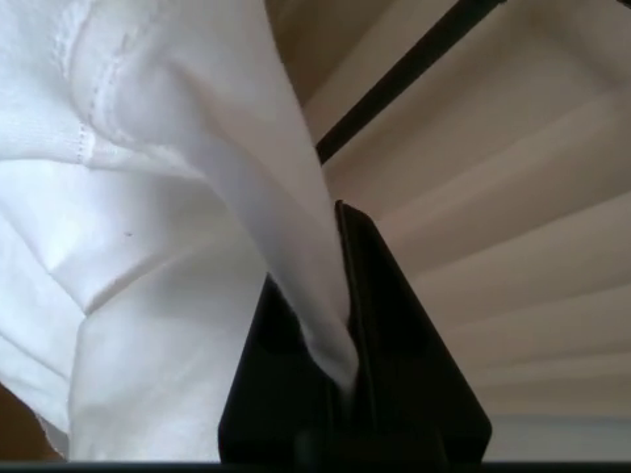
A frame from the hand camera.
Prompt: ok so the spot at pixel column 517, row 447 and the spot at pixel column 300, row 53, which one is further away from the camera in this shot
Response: the spot at pixel column 517, row 447

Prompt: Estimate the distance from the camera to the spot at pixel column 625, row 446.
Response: 962 mm

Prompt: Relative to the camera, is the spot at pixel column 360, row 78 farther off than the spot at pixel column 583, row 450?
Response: no

